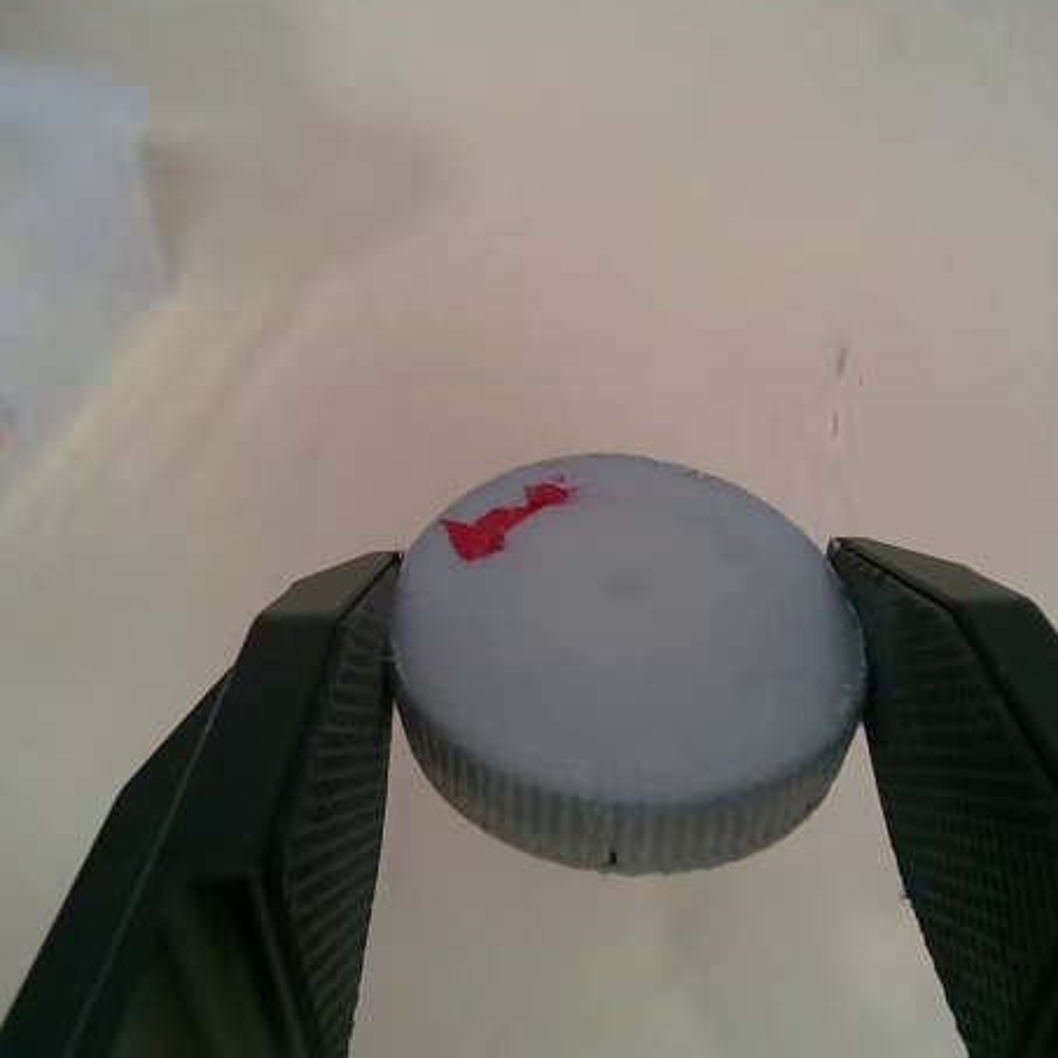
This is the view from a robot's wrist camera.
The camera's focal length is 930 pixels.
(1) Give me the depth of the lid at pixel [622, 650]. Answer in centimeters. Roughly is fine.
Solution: 9 centimeters.
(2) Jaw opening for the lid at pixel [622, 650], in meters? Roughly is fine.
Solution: 0.04 meters.
